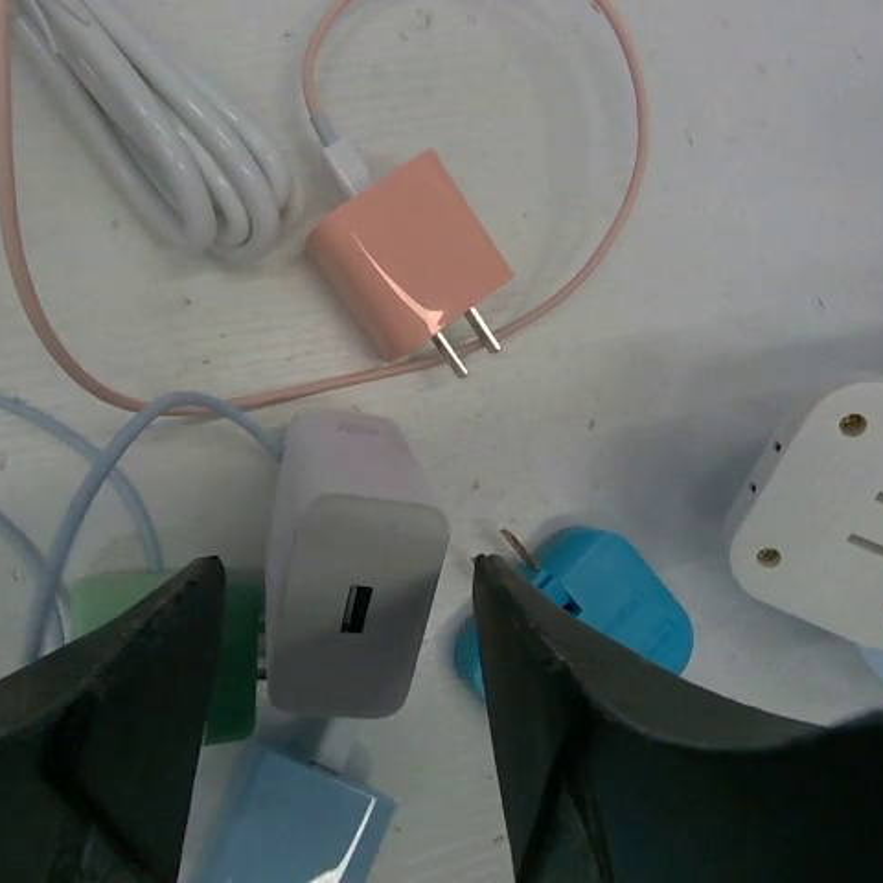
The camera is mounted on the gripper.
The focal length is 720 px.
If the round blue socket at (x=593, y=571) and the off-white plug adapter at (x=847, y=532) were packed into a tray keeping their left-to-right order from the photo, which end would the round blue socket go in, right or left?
left

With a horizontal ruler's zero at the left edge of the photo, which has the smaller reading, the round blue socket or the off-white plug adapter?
the round blue socket

